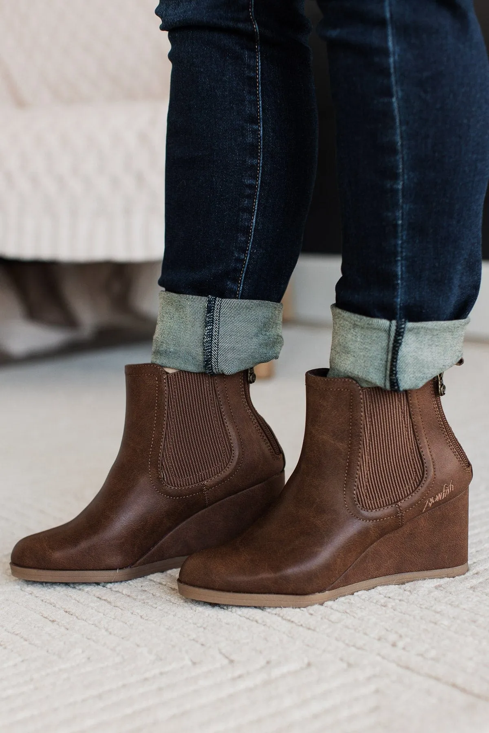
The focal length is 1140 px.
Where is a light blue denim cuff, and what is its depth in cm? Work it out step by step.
Position in the image: (393, 350)
Edges: (331, 350), (462, 350)
Size in the image = 462 - 331 = 131 px
Real size ≈ 11.1 cm
Depth = focal length * real size / size in the image = 1140 * 11.1 / 131 = 96.6 cm
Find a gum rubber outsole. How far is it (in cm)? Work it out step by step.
Position in the image: (310, 598)
Edges: (180, 593), (466, 569)
Size in the image = sqrt((466 - 180)^2 + (593 - 569)^2) = 287 px
Real size ≈ 24.5 cm
Depth = focal length * real size / size in the image = 1140 * 24.5 / 287 = 97.3 cm
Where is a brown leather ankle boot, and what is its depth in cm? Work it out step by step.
Position in the image: (350, 505)
Edges: (214, 602), (449, 429)
Size in the image = sqrt((449 - 214)^2 + (602 - 429)^2) = 292 px
Real size ≈ 25.6 cm
Depth = focal length * real size / size in the image = 1140 * 25.6 / 292 = 99.9 cm
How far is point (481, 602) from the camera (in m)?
0.975
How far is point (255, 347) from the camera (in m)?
1.077
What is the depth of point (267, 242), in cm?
105.9
